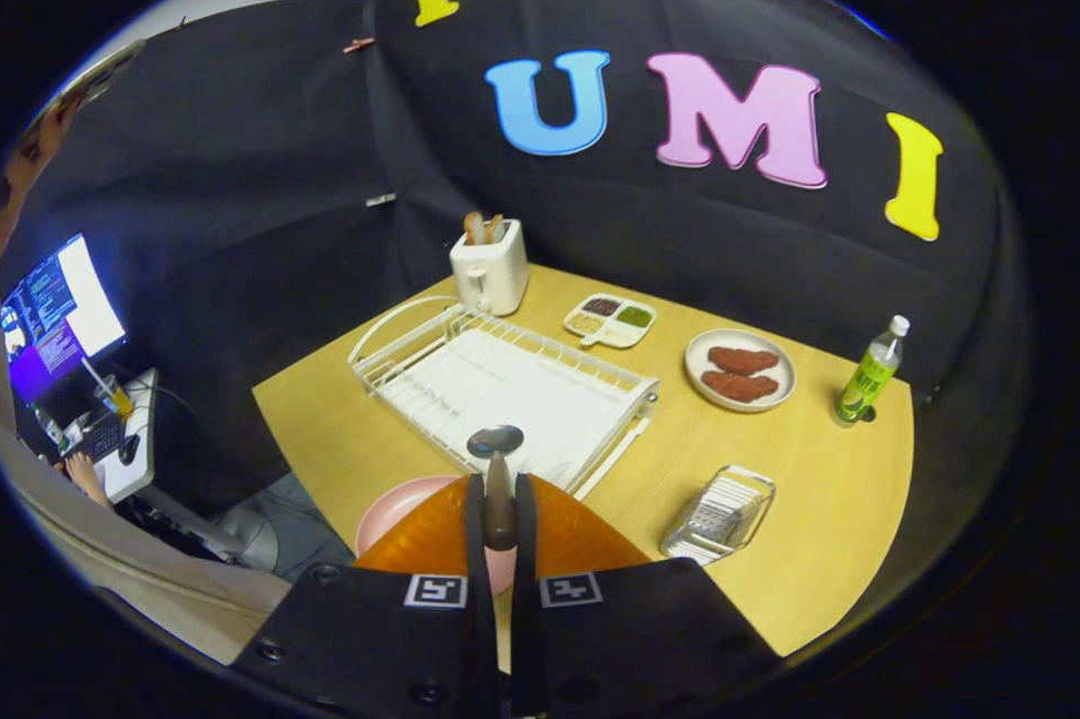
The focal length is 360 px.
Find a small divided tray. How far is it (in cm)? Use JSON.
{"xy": [611, 321], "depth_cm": 66.4}
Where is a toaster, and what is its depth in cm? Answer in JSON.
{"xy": [488, 265], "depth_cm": 67.3}
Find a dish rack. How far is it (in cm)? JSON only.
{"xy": [506, 385], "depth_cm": 55.9}
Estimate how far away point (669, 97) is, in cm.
51.0
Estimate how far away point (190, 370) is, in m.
0.76
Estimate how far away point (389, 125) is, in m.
0.94
